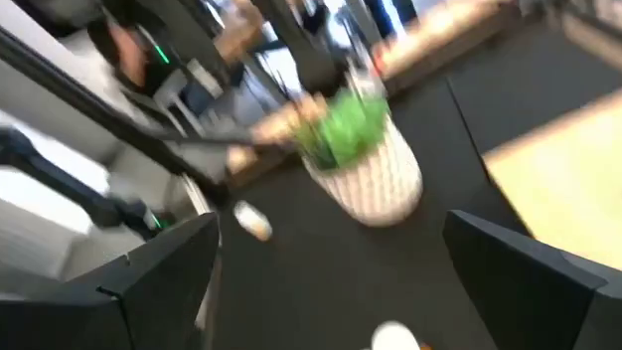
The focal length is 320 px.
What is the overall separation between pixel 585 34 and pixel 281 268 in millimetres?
575

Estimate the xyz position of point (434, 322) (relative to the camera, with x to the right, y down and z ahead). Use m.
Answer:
(0.140, 0.167, 0.365)

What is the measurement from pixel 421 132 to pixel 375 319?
0.991ft

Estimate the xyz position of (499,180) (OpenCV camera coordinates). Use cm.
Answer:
(21.3, 0.6, 36.7)

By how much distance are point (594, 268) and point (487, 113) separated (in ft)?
1.560

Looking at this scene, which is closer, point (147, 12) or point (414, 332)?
point (147, 12)

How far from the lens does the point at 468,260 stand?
3.72 inches

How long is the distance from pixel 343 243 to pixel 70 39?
41.5cm

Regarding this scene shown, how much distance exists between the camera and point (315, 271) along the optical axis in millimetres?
502

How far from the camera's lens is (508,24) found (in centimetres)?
56.2

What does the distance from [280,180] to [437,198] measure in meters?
0.337

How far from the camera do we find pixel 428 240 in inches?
16.75

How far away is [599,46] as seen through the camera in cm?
44.0

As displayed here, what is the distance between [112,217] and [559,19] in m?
0.978

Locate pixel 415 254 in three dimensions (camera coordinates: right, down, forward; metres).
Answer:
(0.137, 0.103, 0.425)

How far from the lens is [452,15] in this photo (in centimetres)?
66.2

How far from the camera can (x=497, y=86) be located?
1.645 ft

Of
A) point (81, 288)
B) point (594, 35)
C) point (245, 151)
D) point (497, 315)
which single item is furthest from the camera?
point (245, 151)

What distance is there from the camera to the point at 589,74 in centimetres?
42.5

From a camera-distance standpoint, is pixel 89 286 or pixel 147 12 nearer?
pixel 89 286

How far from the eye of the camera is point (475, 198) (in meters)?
0.421

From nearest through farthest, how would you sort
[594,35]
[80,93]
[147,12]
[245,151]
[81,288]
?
[81,288]
[147,12]
[594,35]
[80,93]
[245,151]

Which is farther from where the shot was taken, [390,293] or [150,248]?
[390,293]
